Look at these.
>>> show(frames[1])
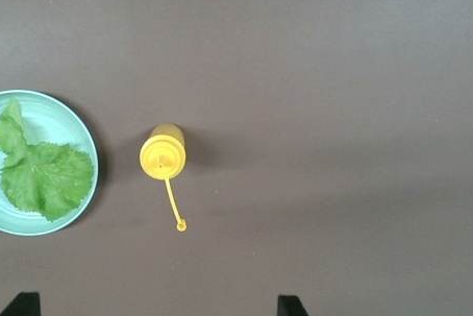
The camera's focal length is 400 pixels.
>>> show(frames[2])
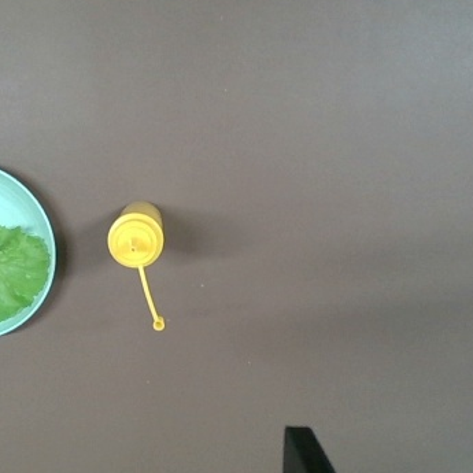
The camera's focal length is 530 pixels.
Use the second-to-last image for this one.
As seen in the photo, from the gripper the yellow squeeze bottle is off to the left.
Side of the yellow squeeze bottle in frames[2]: left.
